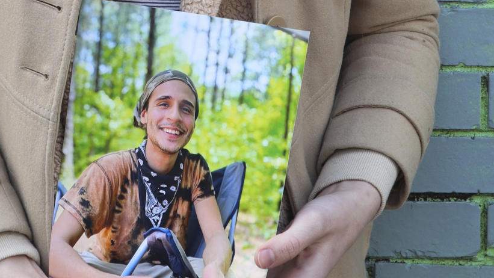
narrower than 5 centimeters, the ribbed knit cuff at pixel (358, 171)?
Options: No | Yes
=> No
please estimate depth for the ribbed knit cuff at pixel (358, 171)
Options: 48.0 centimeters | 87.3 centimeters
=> 87.3 centimeters
